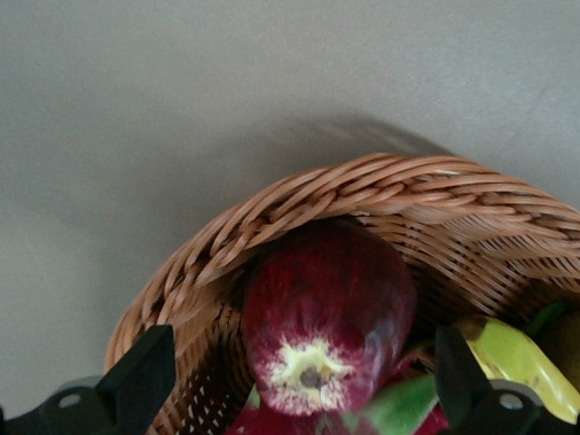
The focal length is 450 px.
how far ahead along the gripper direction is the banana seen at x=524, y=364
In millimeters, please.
24
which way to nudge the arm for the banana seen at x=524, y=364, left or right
right
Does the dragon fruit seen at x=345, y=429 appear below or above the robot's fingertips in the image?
below
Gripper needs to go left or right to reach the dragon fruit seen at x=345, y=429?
right
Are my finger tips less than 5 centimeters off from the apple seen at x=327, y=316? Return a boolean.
true
